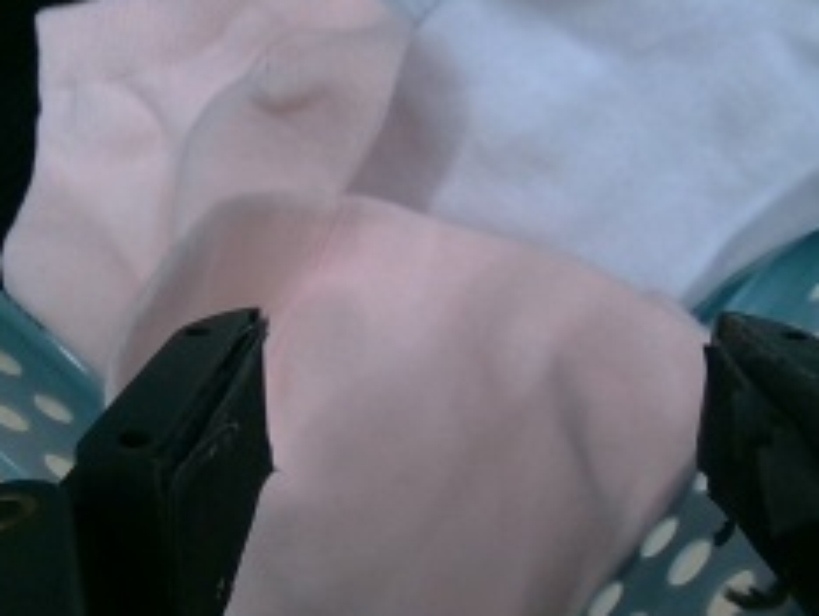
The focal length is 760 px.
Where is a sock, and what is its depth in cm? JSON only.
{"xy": [481, 376], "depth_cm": 14.1}
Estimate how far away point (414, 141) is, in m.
0.156
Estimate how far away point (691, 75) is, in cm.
14.6
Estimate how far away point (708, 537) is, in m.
0.120
